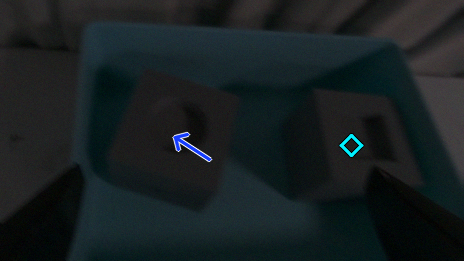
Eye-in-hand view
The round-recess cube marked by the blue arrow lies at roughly 28.8cm from the camera.
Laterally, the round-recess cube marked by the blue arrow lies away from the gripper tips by 1.7cm to the left.
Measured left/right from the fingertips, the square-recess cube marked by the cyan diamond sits 14.4cm to the right.
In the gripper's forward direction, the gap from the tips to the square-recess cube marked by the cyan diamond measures 17.5cm.
